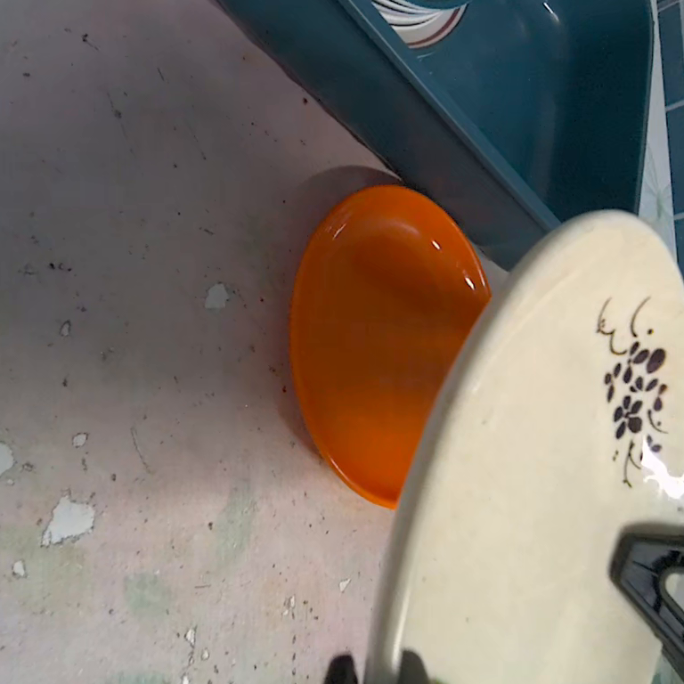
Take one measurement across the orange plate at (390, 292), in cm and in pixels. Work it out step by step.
Physical size ≈ 13.6 cm
Opposite edges: (318, 448), (429, 201)
Size in the image = √((429 − 318)² + (448 − 201)²) = 271 px
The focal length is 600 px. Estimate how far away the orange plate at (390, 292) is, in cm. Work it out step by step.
Depth = focal length × physical size / size in the image = 600 × 13.6 / 271 = 30.1 cm
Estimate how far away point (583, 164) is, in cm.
41.0
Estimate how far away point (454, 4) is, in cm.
30.0
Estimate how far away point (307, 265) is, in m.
0.263
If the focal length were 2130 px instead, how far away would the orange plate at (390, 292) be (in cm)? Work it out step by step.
Depth = focal length × physical size / size in the image = 2130 × 13.6 / 271 = 106.9 cm
